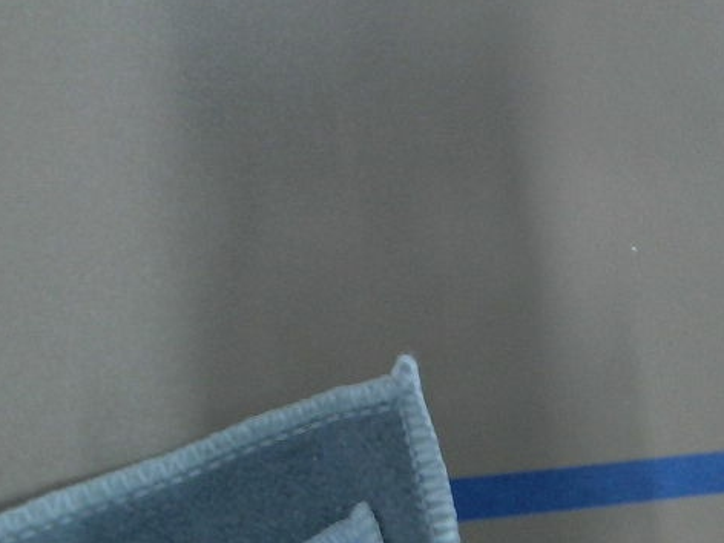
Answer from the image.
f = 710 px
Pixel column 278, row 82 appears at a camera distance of 19.0 cm.
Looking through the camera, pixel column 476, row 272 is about 19.3 cm away.
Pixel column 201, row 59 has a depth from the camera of 18.7 cm.
